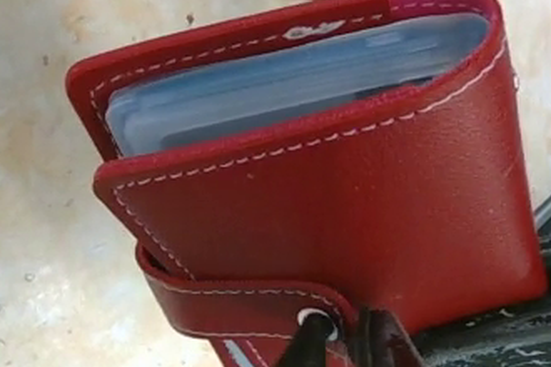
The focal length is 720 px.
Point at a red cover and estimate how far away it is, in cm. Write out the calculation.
Location: (341, 209)
Edges: (129, 228), (516, 122)
Apparent span = √((516 - 129)² + (228 - 122)²) = 401 px
Physical span ≈ 6.9 cm
Depth = focal length · physical span / apparent span = 720 · 6.9 / 401 = 12.4 cm
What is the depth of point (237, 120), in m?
0.120
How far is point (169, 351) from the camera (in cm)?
29.0
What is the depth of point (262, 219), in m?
0.127
